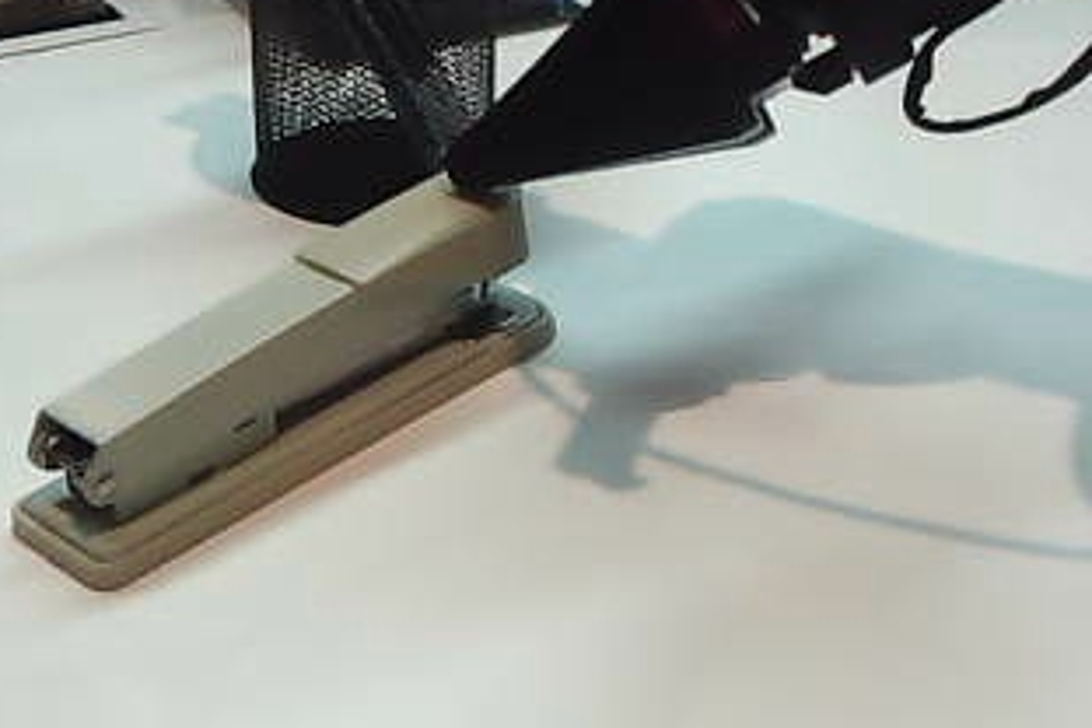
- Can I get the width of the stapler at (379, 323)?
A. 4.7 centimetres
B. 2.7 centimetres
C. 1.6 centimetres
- A. 4.7 centimetres
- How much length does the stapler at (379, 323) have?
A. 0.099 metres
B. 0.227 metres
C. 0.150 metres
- C. 0.150 metres
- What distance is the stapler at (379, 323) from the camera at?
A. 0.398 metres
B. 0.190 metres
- A. 0.398 metres
